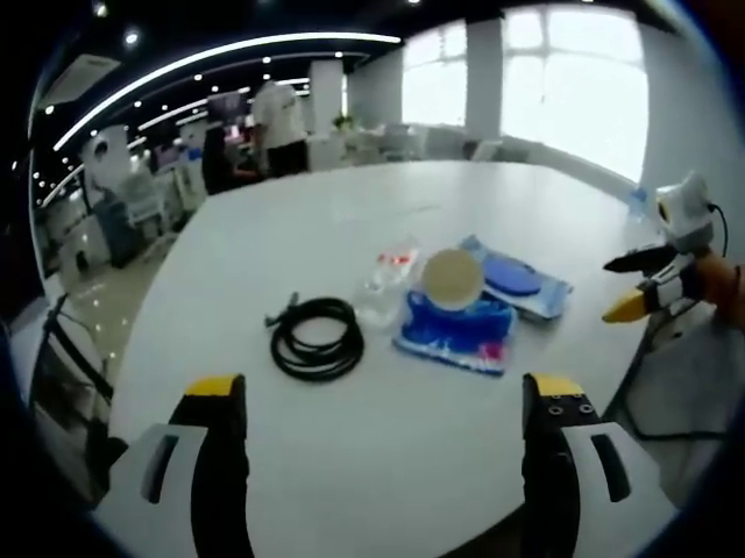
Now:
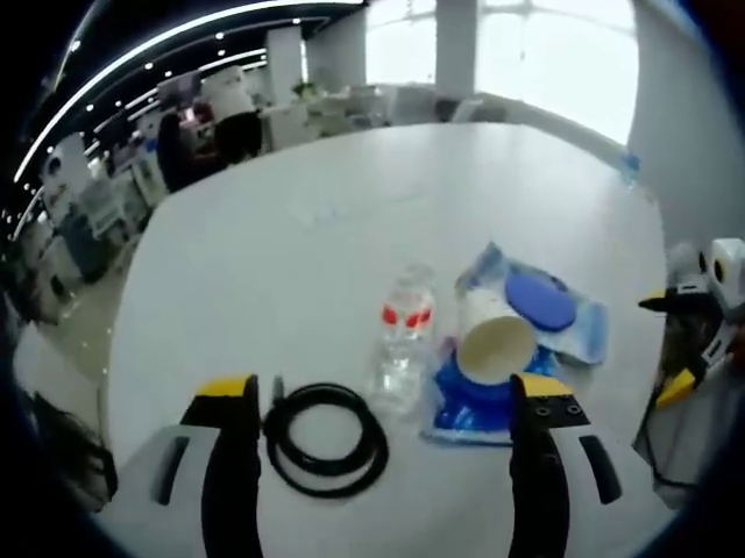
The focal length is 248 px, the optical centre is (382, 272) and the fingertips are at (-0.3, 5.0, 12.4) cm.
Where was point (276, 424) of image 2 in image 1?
[284, 326]
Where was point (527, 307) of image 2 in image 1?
[497, 279]
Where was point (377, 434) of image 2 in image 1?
[357, 336]
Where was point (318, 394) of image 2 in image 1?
[319, 310]
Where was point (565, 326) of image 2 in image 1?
[529, 293]
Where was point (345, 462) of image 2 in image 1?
[330, 351]
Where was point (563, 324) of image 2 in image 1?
[528, 292]
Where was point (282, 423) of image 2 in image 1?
[288, 325]
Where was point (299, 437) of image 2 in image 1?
[299, 336]
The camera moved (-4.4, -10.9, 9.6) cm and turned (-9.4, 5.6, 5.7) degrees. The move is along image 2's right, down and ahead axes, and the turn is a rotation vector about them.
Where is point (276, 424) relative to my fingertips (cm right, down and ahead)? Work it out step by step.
In image 1: (284, 326)
Lens distortion: too large to triangulate
Depth ≈ 17.7 cm
Right of the camera ≈ -9.5 cm
Down from the camera ≈ 13.7 cm
Offset = (right, down, depth) - fingertips = (-9.5, 13.7, 17.7) - (-0.3, 5.0, 12.4) = (-9.2, 8.7, 5.3) cm
Would closing now pinch that exact spot? no
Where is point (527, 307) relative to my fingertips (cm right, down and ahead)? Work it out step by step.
In image 1: (497, 279)
Lens distortion: too large to triangulate
Depth ≈ 26.3 cm
Right of the camera ≈ 17.8 cm
Down from the camera ≈ 4.2 cm
Offset = (right, down, depth) - fingertips = (17.8, 4.2, 26.3) - (-0.3, 5.0, 12.4) = (18.1, -0.8, 13.9) cm
Would closing now pinch that exact spot? no
